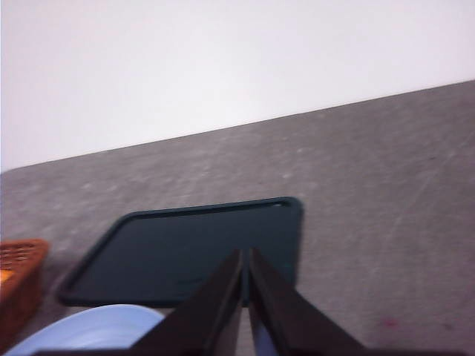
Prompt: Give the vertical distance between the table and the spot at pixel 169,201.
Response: 0.0 centimeters

